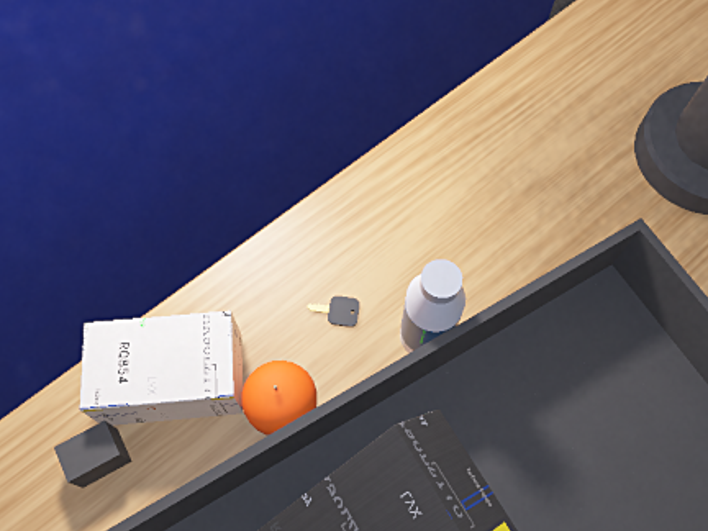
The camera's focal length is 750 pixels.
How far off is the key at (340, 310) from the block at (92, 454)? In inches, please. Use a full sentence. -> Between the block at (92, 454) and the key at (340, 310), the distance is 9.2in.
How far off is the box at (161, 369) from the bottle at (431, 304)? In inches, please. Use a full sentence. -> Between the bottle at (431, 304) and the box at (161, 369), the distance is 8.5in.
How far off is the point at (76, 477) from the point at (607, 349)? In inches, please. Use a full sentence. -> Between the point at (607, 349) and the point at (76, 477), the distance is 17.7in.
